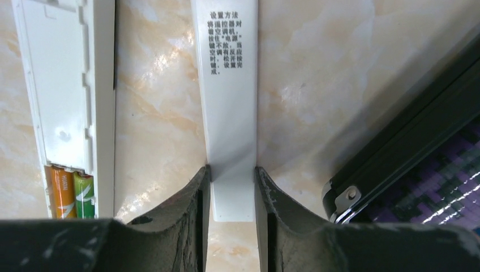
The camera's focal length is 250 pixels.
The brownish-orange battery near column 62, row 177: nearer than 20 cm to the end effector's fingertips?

Yes

